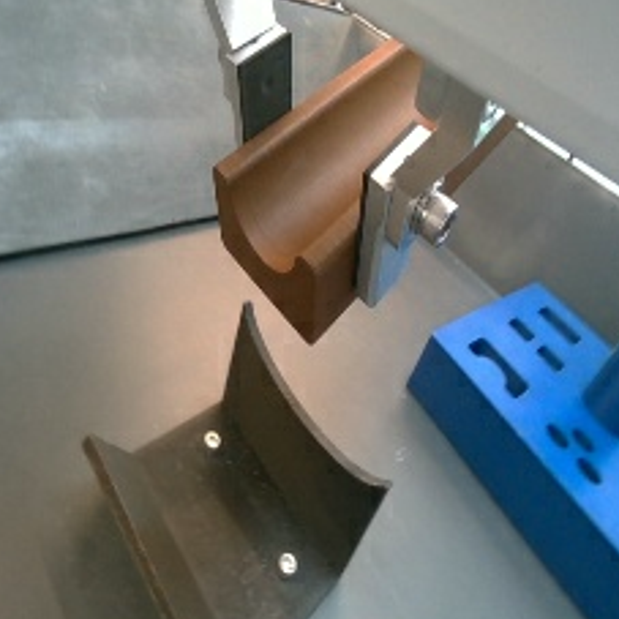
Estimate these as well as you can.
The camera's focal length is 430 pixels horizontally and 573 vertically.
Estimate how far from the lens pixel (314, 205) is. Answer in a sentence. Pixel (314, 205) has a depth from the camera of 15.2 centimeters.
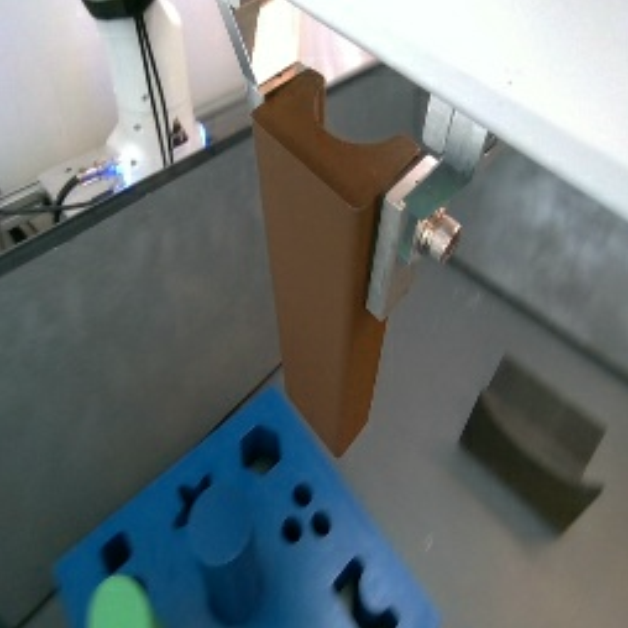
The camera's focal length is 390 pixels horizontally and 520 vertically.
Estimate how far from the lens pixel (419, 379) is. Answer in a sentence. Pixel (419, 379) has a depth from the camera of 50.5 centimeters.
